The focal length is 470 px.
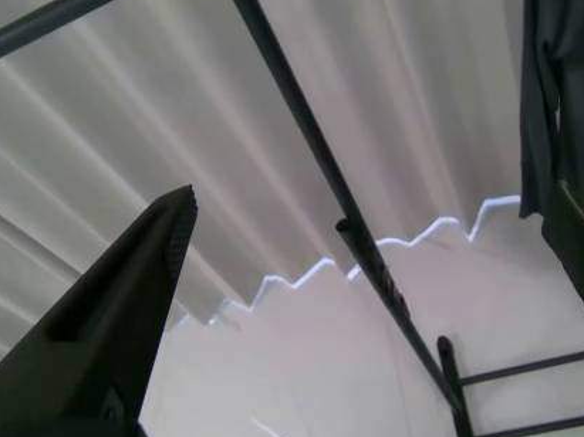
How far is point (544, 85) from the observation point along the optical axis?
565 mm

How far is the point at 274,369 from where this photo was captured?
1.41 meters

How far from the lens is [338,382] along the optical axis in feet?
4.22

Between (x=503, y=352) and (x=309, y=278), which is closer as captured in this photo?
(x=503, y=352)

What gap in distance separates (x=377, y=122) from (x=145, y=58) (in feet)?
1.89

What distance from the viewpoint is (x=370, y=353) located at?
1295mm

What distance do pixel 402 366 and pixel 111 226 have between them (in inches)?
35.28

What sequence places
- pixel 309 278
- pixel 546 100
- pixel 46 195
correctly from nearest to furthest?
pixel 546 100
pixel 46 195
pixel 309 278

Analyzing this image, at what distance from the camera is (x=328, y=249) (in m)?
1.47

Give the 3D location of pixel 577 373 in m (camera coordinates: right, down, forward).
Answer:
(0.668, 0.365, 1.016)

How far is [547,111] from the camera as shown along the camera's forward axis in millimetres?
588

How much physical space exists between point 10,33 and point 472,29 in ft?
3.00

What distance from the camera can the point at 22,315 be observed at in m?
1.52

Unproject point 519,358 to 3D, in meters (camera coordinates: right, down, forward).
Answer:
(0.568, 0.350, 1.101)

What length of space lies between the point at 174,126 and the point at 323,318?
719 mm

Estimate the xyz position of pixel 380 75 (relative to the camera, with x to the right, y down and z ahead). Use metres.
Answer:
(0.217, -0.347, 1.102)

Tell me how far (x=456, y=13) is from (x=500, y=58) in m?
0.17

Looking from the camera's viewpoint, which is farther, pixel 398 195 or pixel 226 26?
pixel 398 195

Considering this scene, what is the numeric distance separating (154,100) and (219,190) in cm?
31.0

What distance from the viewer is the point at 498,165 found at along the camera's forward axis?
130.1 centimetres

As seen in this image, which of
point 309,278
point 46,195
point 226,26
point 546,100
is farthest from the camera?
point 309,278

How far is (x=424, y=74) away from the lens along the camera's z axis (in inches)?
42.19
